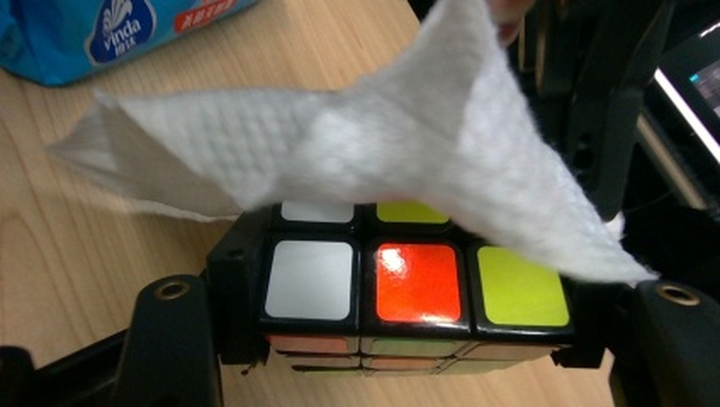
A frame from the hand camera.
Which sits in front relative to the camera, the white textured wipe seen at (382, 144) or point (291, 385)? The white textured wipe seen at (382, 144) is in front.
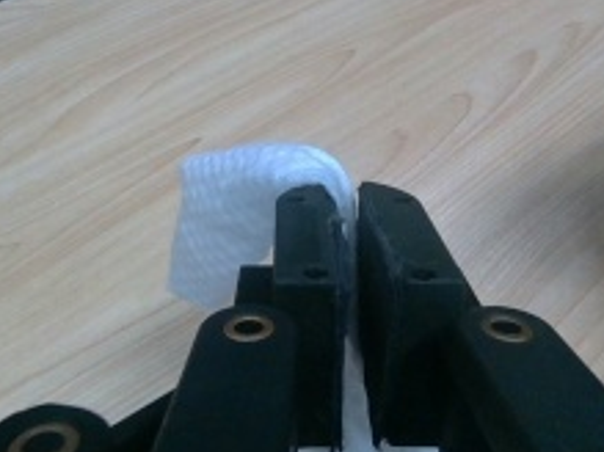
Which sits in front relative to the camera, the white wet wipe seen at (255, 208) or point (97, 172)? The white wet wipe seen at (255, 208) is in front.
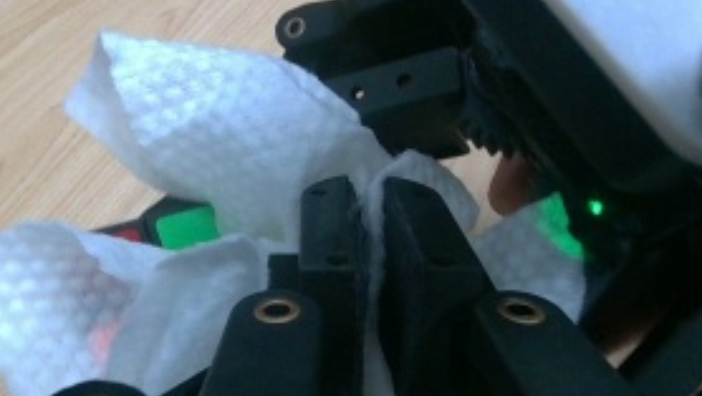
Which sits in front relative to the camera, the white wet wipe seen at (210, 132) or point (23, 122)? The white wet wipe seen at (210, 132) is in front.
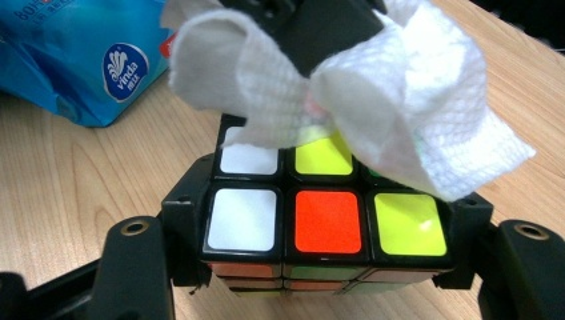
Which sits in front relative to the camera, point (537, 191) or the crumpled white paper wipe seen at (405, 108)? The crumpled white paper wipe seen at (405, 108) is in front.
